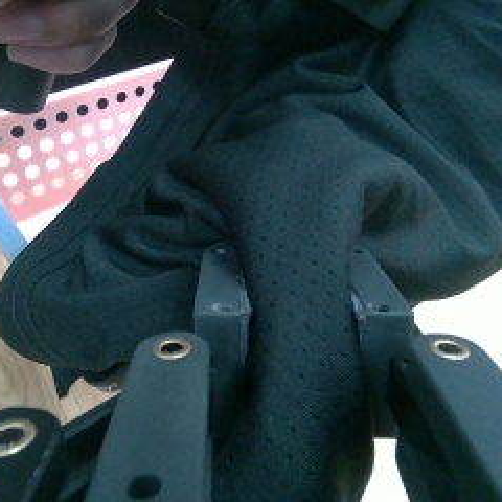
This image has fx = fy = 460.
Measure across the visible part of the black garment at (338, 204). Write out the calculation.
Physical size ≈ 11.5 cm
Edges: (167, 76), (455, 292)
Apparent size = √((455 - 167)² + (292 - 76)²) = 360 px
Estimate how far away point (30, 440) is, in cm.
5.4
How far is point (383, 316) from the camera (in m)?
0.07
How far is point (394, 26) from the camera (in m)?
0.14
